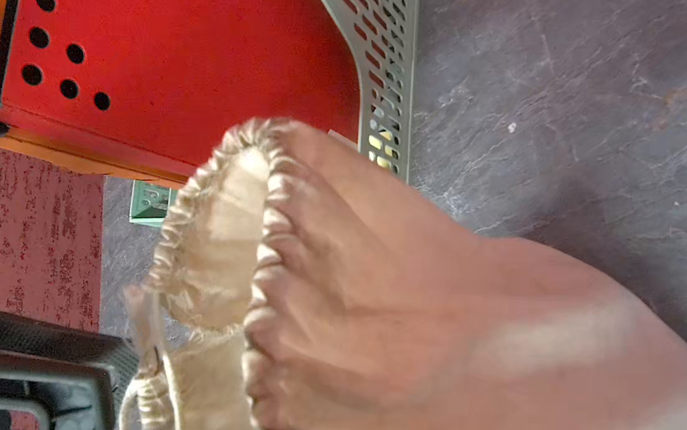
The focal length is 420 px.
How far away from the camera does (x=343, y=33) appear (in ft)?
1.006

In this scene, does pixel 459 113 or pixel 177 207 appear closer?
pixel 177 207

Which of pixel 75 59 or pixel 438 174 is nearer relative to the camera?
pixel 75 59

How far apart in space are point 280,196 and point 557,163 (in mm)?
291

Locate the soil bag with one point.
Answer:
(499, 407)

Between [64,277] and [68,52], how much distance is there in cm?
64.8

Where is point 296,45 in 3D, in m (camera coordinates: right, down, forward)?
(-0.035, -0.109, 0.291)

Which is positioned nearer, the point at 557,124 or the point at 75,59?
the point at 75,59

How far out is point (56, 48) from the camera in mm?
163

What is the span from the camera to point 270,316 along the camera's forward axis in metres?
0.095

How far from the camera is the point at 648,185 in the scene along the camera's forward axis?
1.017 ft

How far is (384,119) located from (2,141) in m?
0.271

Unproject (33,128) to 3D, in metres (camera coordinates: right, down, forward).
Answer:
(-0.135, -0.035, 0.165)

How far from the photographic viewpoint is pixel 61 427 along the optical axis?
9.1 centimetres

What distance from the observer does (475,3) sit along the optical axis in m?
0.391

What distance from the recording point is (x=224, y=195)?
0.401 ft

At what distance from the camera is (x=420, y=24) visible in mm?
415

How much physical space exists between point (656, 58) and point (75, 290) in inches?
31.79
